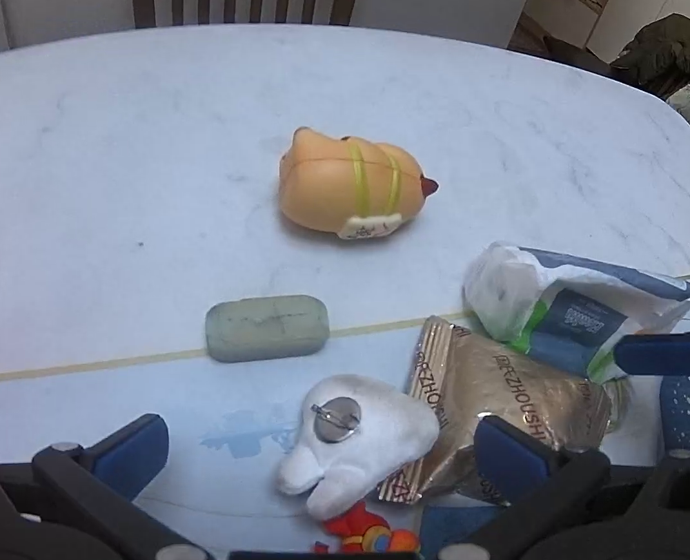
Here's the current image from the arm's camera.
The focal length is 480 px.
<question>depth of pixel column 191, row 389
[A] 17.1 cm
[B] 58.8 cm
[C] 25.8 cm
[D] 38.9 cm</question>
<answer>[A] 17.1 cm</answer>
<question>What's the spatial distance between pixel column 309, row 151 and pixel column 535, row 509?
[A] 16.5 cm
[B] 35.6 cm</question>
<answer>[A] 16.5 cm</answer>
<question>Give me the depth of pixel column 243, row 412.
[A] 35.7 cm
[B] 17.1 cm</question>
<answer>[B] 17.1 cm</answer>
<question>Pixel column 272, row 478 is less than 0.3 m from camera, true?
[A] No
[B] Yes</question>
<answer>[B] Yes</answer>
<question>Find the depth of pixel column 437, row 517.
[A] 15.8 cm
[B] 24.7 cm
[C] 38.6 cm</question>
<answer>[A] 15.8 cm</answer>
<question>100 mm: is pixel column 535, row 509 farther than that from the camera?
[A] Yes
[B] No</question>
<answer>[B] No</answer>
